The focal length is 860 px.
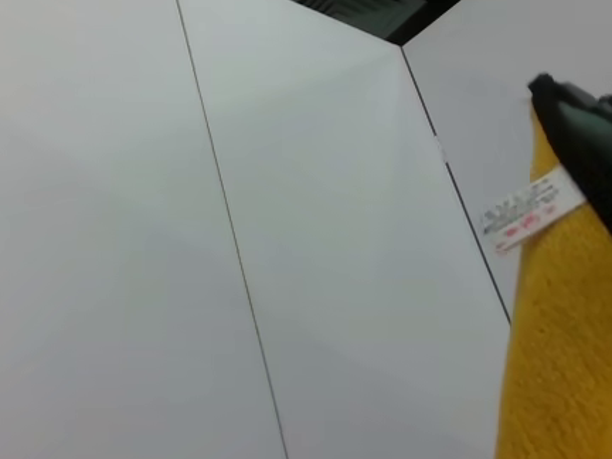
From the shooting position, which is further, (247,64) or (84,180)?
(247,64)

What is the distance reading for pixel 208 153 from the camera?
2.470ft

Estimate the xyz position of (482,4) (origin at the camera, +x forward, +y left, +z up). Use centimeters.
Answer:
(106.7, -21.2, 27.2)

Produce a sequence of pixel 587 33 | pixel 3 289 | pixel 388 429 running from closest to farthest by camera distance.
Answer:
pixel 3 289
pixel 388 429
pixel 587 33

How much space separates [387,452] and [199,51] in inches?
16.15

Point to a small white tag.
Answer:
[530,211]

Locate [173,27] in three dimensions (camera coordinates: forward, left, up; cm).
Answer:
(82.5, 12.7, 19.4)

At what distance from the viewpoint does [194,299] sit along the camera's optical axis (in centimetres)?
64.7

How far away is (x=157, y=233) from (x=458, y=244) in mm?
397

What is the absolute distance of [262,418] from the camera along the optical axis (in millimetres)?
628

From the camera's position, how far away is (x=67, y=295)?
570mm

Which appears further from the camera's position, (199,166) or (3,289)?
(199,166)

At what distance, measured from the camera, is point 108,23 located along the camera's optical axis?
761 mm

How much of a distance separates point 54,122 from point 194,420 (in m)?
0.25

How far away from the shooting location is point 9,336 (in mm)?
525

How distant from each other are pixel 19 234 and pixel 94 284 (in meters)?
0.06

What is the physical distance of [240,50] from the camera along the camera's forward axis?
881mm

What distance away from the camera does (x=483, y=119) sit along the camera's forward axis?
1.01 m
